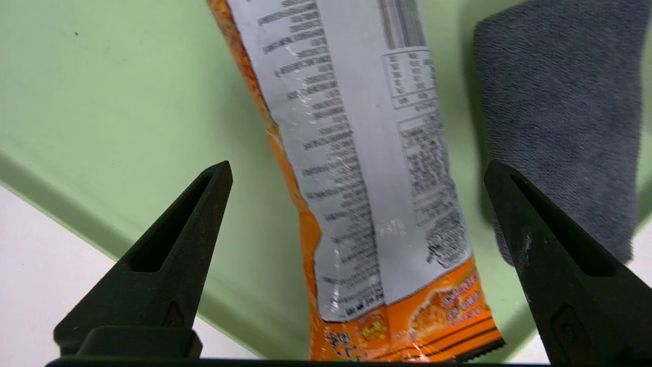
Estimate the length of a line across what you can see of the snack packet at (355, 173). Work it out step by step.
Physical size ≈ 6.5 cm
Endpoints: (291, 192), (445, 149)
Apparent size = √((445 - 291)² + (192 - 149)²) = 160 px
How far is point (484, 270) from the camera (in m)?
0.189
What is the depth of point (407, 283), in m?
0.141
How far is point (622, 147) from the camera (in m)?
0.132
